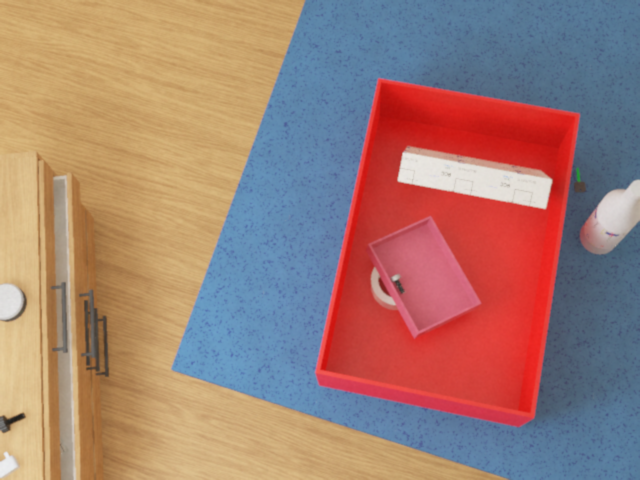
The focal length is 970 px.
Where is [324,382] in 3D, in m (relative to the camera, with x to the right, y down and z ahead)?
(0.009, 0.275, 1.876)

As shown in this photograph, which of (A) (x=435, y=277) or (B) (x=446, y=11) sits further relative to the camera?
(B) (x=446, y=11)

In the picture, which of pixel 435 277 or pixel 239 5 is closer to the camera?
pixel 435 277

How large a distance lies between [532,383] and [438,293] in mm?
262

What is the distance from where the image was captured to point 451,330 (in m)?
1.955

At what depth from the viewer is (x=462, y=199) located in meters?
2.031

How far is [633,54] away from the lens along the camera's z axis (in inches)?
83.14

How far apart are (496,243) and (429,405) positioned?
0.370m

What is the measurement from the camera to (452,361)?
1.937 meters

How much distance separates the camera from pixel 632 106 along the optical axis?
2078mm

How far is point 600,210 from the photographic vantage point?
1.832 metres

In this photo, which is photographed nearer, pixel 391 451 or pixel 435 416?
pixel 435 416

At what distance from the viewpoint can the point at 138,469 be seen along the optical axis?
8.593 feet

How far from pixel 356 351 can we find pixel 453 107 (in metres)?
0.532

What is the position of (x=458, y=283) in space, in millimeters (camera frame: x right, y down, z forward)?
(276, 87, 1938)

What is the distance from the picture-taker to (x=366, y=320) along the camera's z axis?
196.7 cm

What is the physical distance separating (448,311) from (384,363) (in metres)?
0.166
